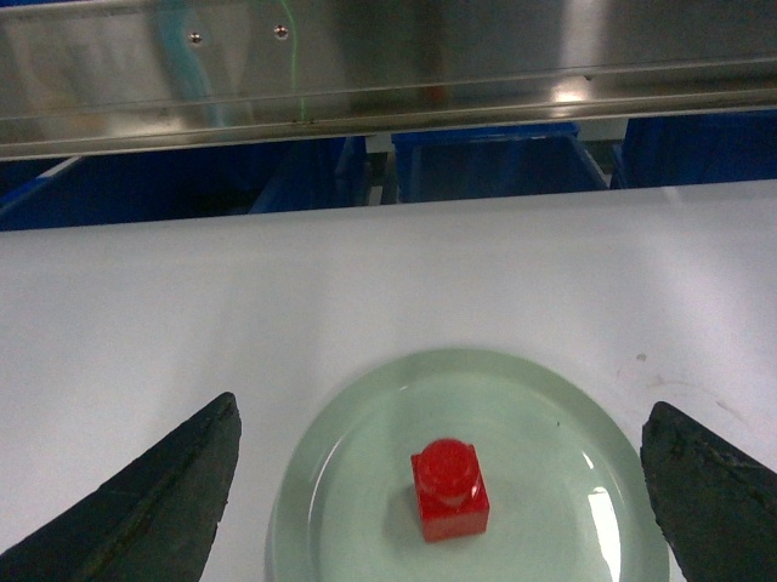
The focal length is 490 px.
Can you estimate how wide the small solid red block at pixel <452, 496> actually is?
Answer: 3.0 centimetres.
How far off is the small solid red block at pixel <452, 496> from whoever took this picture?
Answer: 20.1 centimetres.
